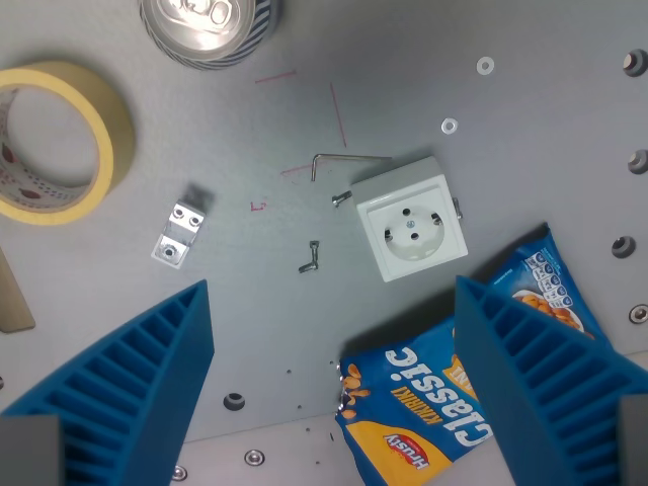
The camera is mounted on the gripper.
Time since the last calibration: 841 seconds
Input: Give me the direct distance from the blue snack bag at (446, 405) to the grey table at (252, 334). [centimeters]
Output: About 16.3cm, straight-line.
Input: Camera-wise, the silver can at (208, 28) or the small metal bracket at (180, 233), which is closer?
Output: The silver can is closer to the camera.
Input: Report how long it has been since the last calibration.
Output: 841 seconds
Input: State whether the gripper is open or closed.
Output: It is open.
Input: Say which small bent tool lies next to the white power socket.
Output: An Allen key lies next to the white power socket.
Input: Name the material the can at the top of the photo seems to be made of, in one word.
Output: Metal
